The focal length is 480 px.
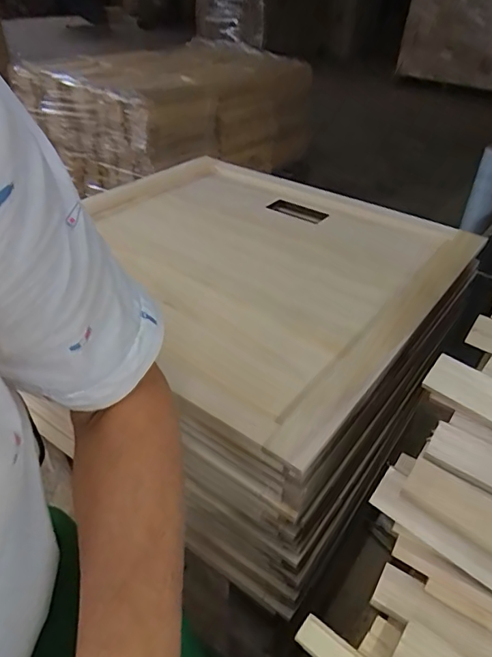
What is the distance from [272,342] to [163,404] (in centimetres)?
18.0

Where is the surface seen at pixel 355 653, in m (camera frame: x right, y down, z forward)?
(0.059, 0.175, 0.254)

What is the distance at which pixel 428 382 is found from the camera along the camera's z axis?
1.048 ft

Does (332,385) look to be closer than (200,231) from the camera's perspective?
Yes

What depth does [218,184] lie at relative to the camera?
2.523 ft

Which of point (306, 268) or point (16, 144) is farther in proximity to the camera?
point (306, 268)

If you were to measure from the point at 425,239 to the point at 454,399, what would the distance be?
376mm

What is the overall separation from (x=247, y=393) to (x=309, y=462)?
83mm

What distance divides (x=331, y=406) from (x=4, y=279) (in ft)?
0.86

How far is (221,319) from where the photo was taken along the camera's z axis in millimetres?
491

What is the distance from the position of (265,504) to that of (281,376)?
4.29 inches

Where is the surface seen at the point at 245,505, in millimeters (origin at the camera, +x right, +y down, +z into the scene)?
(-1, 160, 429)

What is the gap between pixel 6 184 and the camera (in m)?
0.19

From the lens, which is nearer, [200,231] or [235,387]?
[235,387]

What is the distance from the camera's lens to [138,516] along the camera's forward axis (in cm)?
24.6

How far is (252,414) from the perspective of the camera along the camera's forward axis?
37.2 centimetres

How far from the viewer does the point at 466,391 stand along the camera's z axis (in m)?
0.31

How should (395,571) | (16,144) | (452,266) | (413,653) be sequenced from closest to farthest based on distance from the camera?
(16,144) < (413,653) < (395,571) < (452,266)

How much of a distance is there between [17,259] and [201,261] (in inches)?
15.10

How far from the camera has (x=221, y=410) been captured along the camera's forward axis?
0.37 meters

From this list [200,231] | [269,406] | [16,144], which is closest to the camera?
[16,144]

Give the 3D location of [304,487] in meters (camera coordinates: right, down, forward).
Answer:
(0.043, 0.119, 0.353)

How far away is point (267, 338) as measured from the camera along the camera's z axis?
0.46 meters
